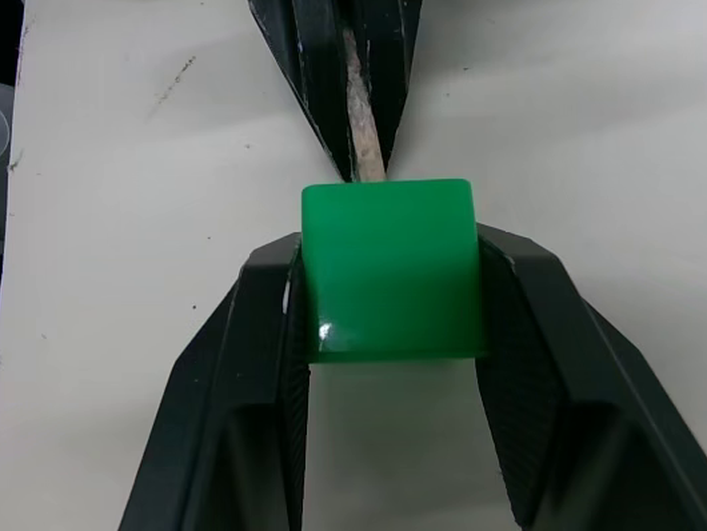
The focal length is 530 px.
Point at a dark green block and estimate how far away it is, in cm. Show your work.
Position in the image: (390, 272)
Edges: (387, 181), (396, 361)
Apparent size = √((396 − 387)² + (361 − 181)²) = 180 px
Physical size ≈ 2.8 cm
Depth = focal length × physical size / apparent size = 530 × 2.8 / 180 = 8.2 cm
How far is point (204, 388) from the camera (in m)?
0.062
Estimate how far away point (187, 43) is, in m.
0.133
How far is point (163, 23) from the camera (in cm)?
13.6
